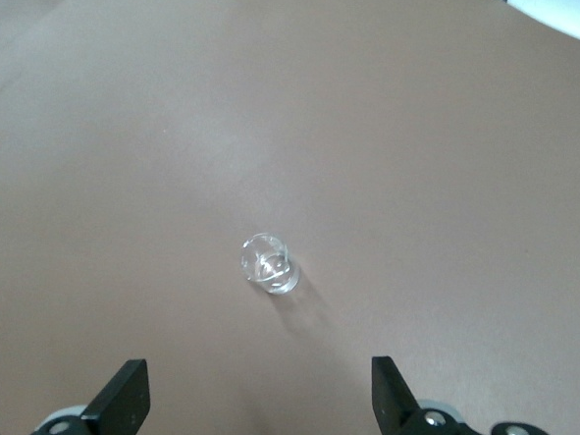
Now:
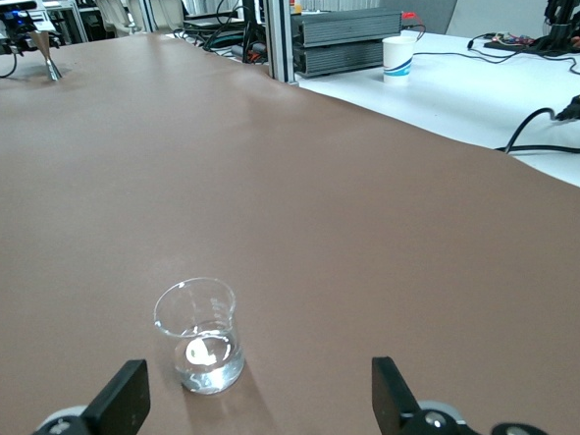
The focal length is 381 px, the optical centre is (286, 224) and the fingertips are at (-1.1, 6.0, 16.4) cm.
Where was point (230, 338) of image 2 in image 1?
[288, 262]
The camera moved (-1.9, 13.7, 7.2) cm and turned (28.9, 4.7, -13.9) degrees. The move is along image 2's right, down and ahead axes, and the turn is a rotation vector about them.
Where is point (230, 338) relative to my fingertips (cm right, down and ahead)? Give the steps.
Same point in image 1: (288, 262)
Lens distortion: small
Corrected for the turn = (288, 262) rotated by (-28.9, -4.7, 13.9) degrees = (215, 480)
Shift in y = 480 - 338 = 142 px
Pixels from centre = 480 - 224 = 256 px
Depth = (focal length * move down - pixels from centre * move ahead) / shift = (381 * 13.7 - 256 * 7.2) / 142 = (5219.7 - 1843.2) / 142 = 3376.5 / 142 = 23.8 cm
Right of the camera = (x - centre x) * depth / focal length = (230 - 286) * 23.8 / 381 = -3.5 cm
Down from the camera = (y - centre y) * depth / focal length = (338 - 224) * 23.8 / 381 = 7.1 cm
Offset = (right, down, depth) - fingertips = (-3.5, 7.1, 23.8) - (-1.1, 6.0, 16.4) = (-2.4, 1.1, 7.4) cm
Would closing now pinch that exact spot? no
